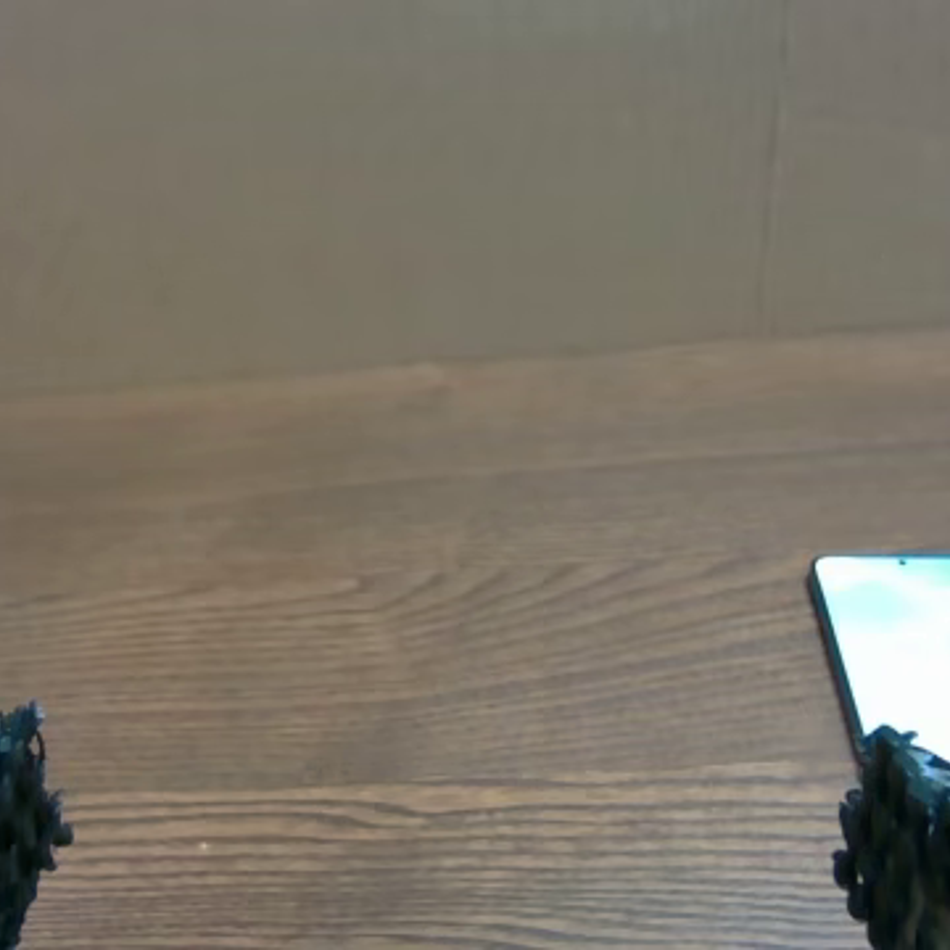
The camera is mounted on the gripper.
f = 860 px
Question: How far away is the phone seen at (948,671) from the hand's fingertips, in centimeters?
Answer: Approx. 27.4 cm

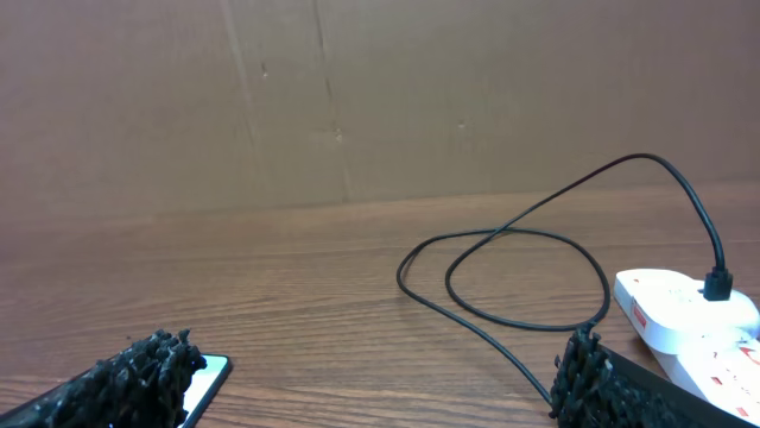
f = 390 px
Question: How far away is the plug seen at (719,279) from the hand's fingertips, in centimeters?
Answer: Approx. 28.7 cm

